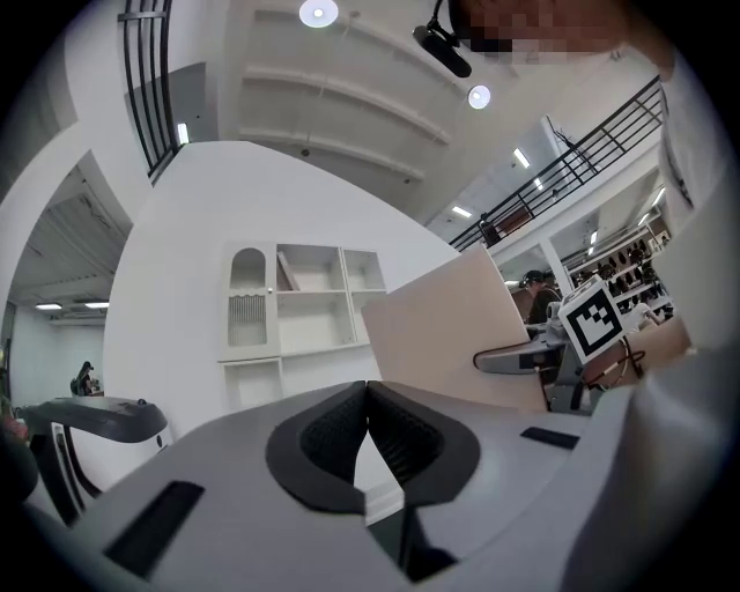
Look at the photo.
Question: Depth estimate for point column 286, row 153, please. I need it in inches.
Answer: around 121.6in

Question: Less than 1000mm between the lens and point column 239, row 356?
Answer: yes

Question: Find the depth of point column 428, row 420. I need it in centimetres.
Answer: around 6.2cm

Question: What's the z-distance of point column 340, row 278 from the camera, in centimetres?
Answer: around 104.4cm

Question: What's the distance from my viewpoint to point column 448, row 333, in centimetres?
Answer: around 23.8cm

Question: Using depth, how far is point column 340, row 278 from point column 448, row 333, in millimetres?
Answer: around 872mm

